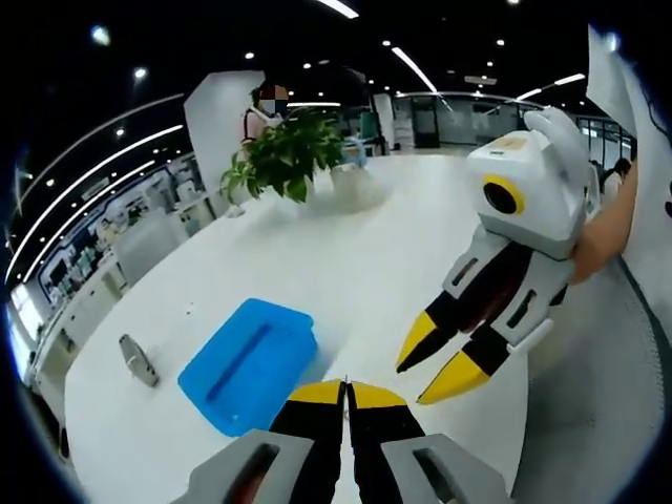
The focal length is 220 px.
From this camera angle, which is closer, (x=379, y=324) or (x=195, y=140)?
(x=379, y=324)

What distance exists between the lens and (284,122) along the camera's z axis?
0.526m

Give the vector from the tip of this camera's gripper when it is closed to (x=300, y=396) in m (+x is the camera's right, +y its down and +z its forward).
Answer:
(-0.023, -0.006, -0.034)

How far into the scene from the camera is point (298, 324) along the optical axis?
0.912 feet

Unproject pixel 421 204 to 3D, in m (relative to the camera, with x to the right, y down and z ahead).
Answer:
(0.218, -0.199, 0.605)

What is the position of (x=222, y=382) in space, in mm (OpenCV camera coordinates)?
(-173, 153, 243)

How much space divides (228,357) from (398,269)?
0.310 metres

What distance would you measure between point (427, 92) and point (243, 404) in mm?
6157

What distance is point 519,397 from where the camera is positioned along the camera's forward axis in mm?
159

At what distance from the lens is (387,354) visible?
0.835 feet

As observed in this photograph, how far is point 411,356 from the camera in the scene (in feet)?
0.491

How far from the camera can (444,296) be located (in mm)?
152

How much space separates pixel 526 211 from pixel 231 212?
1088mm

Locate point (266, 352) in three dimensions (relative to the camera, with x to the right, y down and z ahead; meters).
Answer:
(-0.115, 0.114, 0.284)

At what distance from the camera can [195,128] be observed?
2.149 metres

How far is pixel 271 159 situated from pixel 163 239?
1.151 meters

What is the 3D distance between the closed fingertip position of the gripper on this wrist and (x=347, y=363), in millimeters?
149

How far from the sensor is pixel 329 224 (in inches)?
23.50

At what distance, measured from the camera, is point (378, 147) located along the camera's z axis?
1.915 meters

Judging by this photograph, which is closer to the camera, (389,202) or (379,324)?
(379,324)

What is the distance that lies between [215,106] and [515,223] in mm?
3484

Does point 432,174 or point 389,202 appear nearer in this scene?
point 389,202

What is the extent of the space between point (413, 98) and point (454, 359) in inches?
237.93

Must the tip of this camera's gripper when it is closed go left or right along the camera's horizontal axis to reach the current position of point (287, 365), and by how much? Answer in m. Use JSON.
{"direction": "left", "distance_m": 0.070}

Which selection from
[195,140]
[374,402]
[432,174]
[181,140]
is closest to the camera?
[374,402]

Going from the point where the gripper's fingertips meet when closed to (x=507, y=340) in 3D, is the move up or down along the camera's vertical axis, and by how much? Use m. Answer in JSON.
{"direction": "up", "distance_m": 0.019}

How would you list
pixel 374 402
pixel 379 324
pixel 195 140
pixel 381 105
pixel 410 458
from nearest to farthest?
pixel 410 458, pixel 374 402, pixel 379 324, pixel 195 140, pixel 381 105
